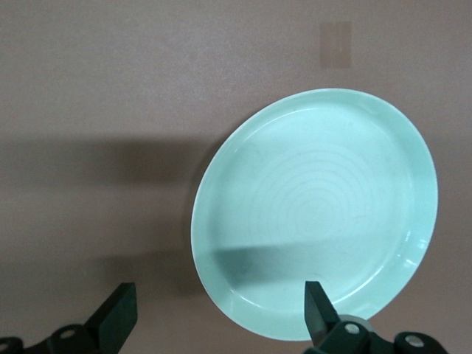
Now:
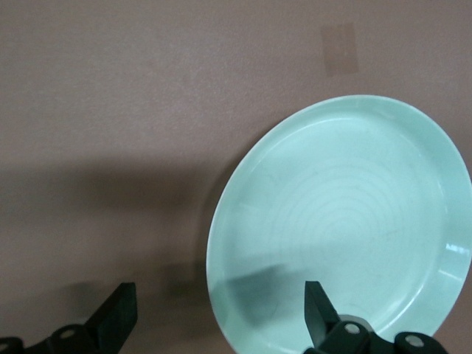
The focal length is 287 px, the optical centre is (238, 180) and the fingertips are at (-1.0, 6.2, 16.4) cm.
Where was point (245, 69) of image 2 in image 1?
[246, 53]
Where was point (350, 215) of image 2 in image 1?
[325, 196]
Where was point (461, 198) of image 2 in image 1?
[426, 192]
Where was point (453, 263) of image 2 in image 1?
[412, 250]
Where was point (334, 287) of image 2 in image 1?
[303, 258]
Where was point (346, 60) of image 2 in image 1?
[340, 55]
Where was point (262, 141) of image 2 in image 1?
[252, 120]
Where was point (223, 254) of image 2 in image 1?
[207, 220]
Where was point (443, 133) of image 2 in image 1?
[418, 134]
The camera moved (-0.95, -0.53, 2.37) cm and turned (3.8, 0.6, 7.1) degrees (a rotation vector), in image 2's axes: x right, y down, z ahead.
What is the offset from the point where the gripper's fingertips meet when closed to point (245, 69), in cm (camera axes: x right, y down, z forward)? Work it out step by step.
Same point in image 1: (246, 53)
Lens distortion: small
With the camera's turn undone = (246, 53) rotated by (-3.8, -0.6, -7.1) degrees = (229, 75)
Disparity in x = 229 − 245 = -16 px
Pixels from centre = 229 − 238 = -9 px
Depth = (focal length × move right − pixels from centre × move ahead) / disparity = (287 × (-0.95) − (-9) × 2.37) / (-16) = (-272.65 − (-21.33)) / (-16) = -251.32 / (-16) = 15.7 cm
Right of the camera = (x − centre x) × depth / focal length = (245 − 238) × 15.7 / 287 = 0.4 cm
Down from the camera = (y − centre y) × depth / focal length = (69 − 180) × 15.7 / 287 = -6.1 cm
From the fingertips = (right, down, depth) − fingertips = (0.4, -6.1, 15.7) − (-1.0, 6.2, 16.4) = (1.4, -12.3, -0.7) cm
Between the fingers? no
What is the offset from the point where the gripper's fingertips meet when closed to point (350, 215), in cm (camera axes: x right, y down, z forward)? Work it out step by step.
Same point in image 1: (325, 196)
Lens distortion: small
With the camera's turn undone = (325, 196) rotated by (-3.8, -0.6, -7.1) degrees = (325, 204)
Disparity in x = 325 − 350 = -25 px
Pixels from centre = 325 − 238 = 87 px
Depth = (focal length × move right − pixels from centre × move ahead) / disparity = (287 × (-0.95) − 87 × 2.37) / (-25) = (-272.65 − 206.19) / (-25) = -478.84 / (-25) = 19.2 cm
Right of the camera = (x − centre x) × depth / focal length = (350 − 238) × 19.2 / 287 = 7.5 cm
Down from the camera = (y − centre y) × depth / focal length = (215 − 180) × 19.2 / 287 = 2.3 cm
From the fingertips = (right, down, depth) − fingertips = (7.5, 2.3, 19.2) − (-1.0, 6.2, 16.4) = (8.5, -3.9, 2.8) cm
Between the fingers? no
